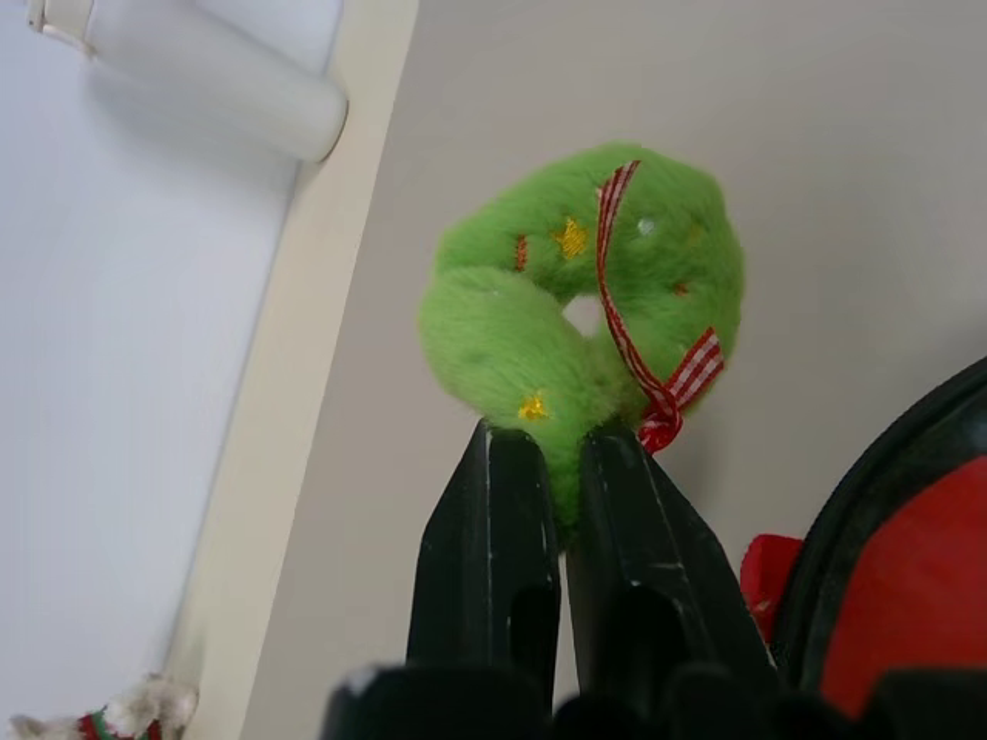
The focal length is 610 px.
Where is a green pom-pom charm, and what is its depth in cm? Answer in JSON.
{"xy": [526, 324], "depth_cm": 8.6}
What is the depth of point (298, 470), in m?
0.44
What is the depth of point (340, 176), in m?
0.55
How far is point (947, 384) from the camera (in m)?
0.12
